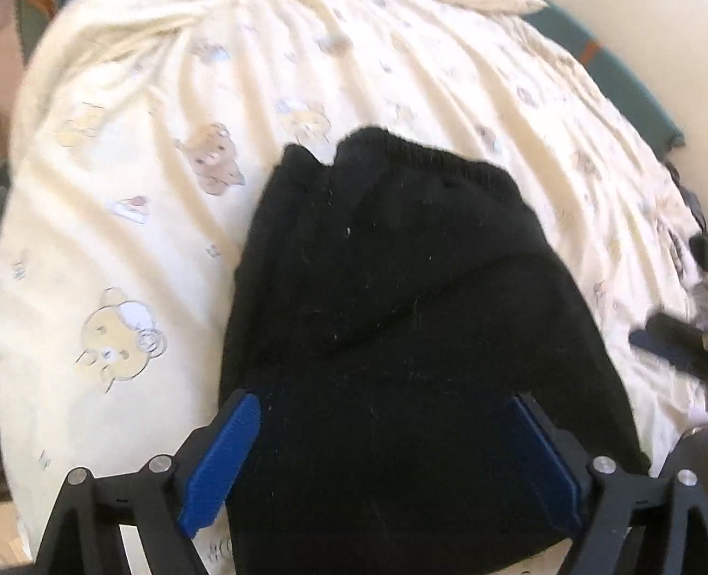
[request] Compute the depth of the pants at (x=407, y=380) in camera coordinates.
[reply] Roughly 163 millimeters.
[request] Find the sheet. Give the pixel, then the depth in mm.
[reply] (x=151, y=227), 186 millimeters
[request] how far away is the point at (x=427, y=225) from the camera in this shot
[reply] Roughly 201 millimeters.
